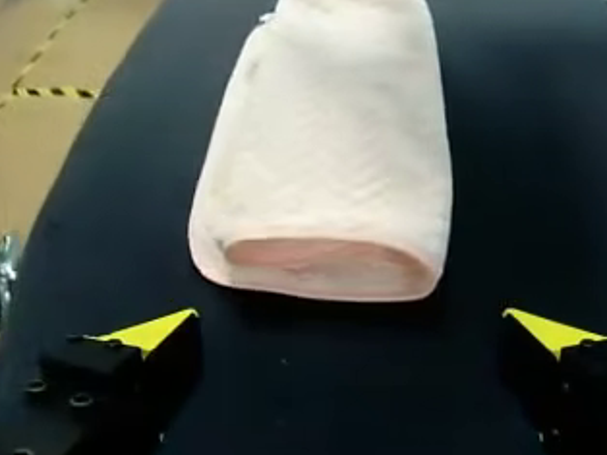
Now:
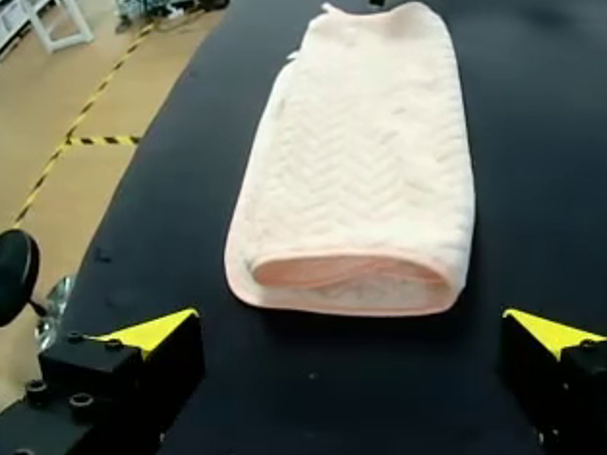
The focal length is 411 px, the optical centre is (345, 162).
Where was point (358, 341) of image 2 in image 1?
[332, 325]
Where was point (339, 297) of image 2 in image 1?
[314, 279]
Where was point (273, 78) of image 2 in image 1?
[242, 40]
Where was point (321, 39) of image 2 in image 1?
[298, 4]
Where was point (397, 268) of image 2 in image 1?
[375, 253]
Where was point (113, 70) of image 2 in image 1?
[65, 19]
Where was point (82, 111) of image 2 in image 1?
[30, 60]
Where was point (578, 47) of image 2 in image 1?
[554, 41]
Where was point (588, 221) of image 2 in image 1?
[558, 216]
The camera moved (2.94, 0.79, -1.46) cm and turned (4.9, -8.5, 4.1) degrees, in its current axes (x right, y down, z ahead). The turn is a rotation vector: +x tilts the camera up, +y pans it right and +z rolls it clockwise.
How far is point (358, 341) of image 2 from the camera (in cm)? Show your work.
Match in image 1: (332, 325)
Lens distortion: too large to triangulate
Estimated depth ~ 27.2 cm
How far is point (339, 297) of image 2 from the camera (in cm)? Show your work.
Match in image 1: (314, 279)
Lens distortion: small
With the camera's turn undone = (314, 279) rotated by (-4.9, 8.5, -4.1) degrees = (385, 318)
Parallax in x = 385 - 339 = 46 px
Pixels from centre = 385 - 345 = 40 px
Depth = (focal length * move right - pixels from centre * move ahead) / parallax = (411 * 2.94 - 40 * (-1.46)) / 46 = (1208.34 - (-58.4)) / 46 = 1266.74 / 46 = 27.5 cm
